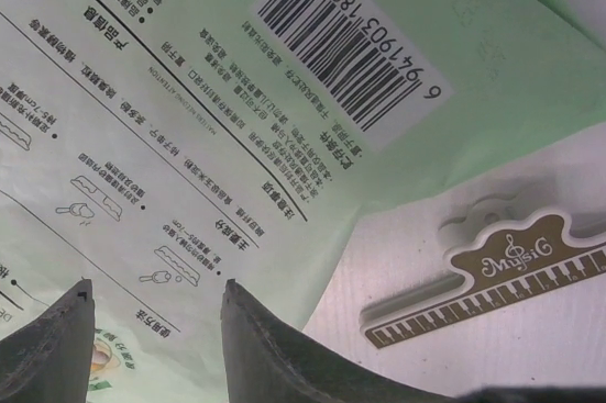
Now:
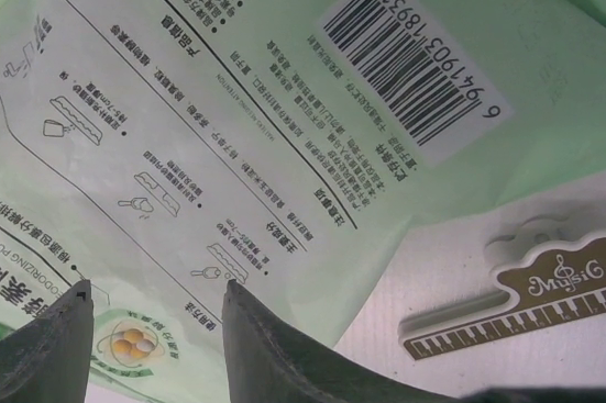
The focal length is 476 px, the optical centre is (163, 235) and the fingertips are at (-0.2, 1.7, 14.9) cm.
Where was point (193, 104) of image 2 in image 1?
[126, 101]
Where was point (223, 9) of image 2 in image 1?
out of view
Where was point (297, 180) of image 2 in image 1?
[243, 174]
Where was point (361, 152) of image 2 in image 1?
[305, 141]
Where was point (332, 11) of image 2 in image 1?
out of view
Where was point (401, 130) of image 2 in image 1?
[343, 116]
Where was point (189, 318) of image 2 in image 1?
[142, 327]
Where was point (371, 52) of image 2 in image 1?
[308, 36]
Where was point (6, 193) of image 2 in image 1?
out of view
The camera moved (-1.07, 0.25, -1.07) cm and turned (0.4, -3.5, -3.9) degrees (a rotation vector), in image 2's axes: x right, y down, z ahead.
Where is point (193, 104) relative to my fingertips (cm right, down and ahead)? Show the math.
Match in image 1: (126, 101)
Lens distortion: small
Without the rotation = (126, 101) rotated by (-0.4, 3.5, 3.9) degrees = (164, 104)
Shift in x = 164 - 193 = -29 px
Pixels from centre = 164 - 163 = 1 px
Depth = (focal length · move right - pixels from centre · move ahead) / shift = (476 · (-1.07) - 1 · (-1.07)) / (-29) = (-509.32 - (-1.07)) / (-29) = -508.25 / (-29) = 17.5 cm
Right of the camera = (x - centre x) · depth / focal length = (193 - 163) · 17.5 / 476 = 1.1 cm
Down from the camera = (y - centre y) · depth / focal length = (104 - 235) · 17.5 / 476 = -4.8 cm
Offset = (right, down, depth) - fingertips = (1.1, -4.8, 17.5) - (-0.2, 1.7, 14.9) = (1.3, -6.5, 2.6) cm
Is that point where the fingertips would close? no
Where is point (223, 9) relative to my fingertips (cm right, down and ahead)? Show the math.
Match in image 1: out of view, so can't triangulate
Depth ≈ 17.3 cm
Right of the camera = (x - centre x) · depth / focal length = (223 - 163) · 17.3 / 476 = 2.2 cm
Down from the camera = (y - centre y) · depth / focal length = (9 - 235) · 17.3 / 476 = -8.2 cm
Offset = (right, down, depth) - fingertips = (2.2, -8.2, 17.3) - (-0.2, 1.7, 14.9) = (2.4, -9.9, 2.4) cm
Is that point where the fingertips would close? no
